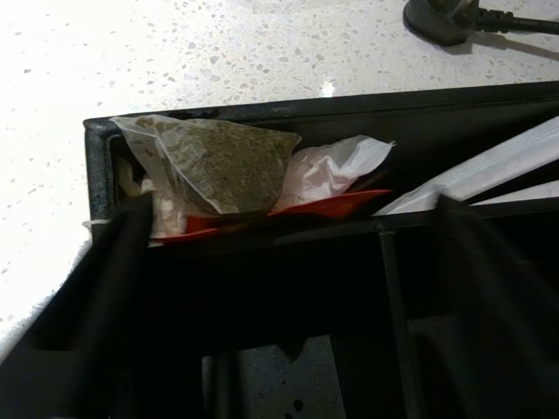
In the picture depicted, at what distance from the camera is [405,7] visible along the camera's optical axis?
0.920ft

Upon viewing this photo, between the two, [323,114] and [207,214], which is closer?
[207,214]

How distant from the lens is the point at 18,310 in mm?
189

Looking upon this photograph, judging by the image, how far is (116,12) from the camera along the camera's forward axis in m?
0.247

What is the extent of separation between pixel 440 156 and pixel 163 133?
100 millimetres

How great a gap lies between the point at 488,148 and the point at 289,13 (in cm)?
15.0

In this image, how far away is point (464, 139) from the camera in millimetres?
165

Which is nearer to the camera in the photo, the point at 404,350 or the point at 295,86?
the point at 404,350

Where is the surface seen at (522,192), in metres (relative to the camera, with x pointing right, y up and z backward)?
(0.079, 0.006, -0.158)

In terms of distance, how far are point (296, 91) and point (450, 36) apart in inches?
3.73

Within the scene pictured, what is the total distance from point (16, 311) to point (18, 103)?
0.322ft

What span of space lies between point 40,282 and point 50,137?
0.223 ft

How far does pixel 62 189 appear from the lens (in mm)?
209

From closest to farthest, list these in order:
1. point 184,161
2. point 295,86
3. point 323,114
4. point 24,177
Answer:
point 184,161 → point 323,114 → point 24,177 → point 295,86

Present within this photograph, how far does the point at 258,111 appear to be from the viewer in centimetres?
13.8

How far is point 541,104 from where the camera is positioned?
158mm

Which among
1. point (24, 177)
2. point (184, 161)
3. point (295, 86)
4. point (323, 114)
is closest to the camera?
point (184, 161)

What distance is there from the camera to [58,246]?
0.200 metres

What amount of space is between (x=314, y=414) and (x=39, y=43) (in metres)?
0.216

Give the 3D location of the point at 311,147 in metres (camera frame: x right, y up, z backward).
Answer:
(0.009, 0.019, -0.148)

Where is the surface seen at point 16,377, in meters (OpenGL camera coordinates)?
(-0.039, -0.025, -0.068)

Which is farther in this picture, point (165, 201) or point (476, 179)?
point (476, 179)

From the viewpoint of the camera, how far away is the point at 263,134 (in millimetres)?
131
